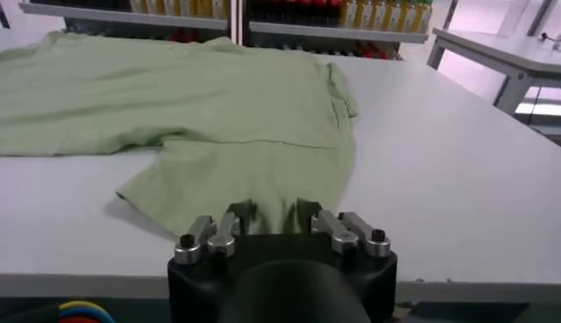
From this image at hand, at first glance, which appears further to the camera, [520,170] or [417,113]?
[417,113]

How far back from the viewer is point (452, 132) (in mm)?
429

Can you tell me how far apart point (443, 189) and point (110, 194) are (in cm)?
32.6

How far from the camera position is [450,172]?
33.9 cm

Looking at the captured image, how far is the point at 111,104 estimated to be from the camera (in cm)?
34.9

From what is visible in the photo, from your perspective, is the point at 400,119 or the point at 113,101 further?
the point at 400,119

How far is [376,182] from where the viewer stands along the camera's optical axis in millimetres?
310

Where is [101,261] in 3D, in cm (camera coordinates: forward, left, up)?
(20.4, 12.9, -6.9)

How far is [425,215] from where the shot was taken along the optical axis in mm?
275

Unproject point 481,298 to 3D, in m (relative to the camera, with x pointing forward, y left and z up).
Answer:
(0.232, -0.159, -0.107)

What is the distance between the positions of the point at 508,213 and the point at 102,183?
0.387 m

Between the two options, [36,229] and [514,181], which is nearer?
[36,229]

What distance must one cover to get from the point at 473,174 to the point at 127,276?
1.204 feet

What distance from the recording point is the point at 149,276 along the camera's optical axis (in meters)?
0.201

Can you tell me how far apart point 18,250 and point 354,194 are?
27.4 cm

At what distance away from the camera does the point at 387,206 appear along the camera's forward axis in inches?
11.02

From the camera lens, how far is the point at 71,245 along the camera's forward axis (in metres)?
0.212
